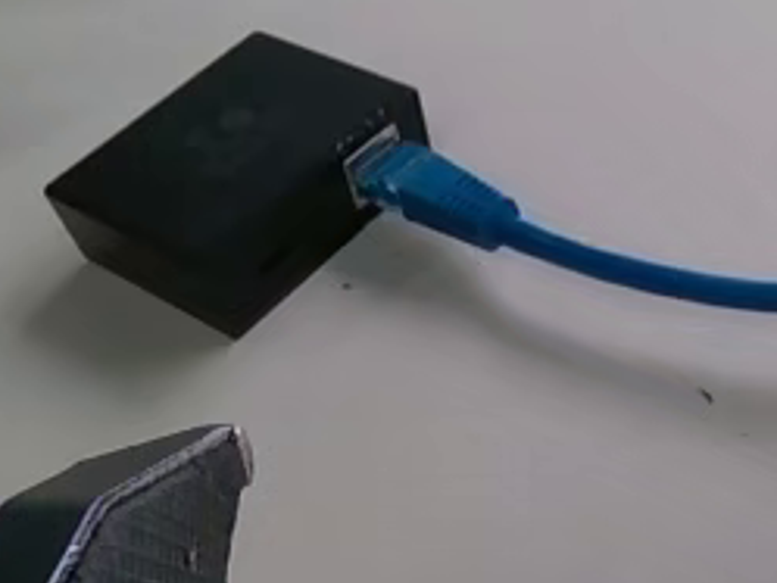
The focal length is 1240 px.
The distance from the camera to the small black box is 21 cm.
The small black box has a width of 6 cm.
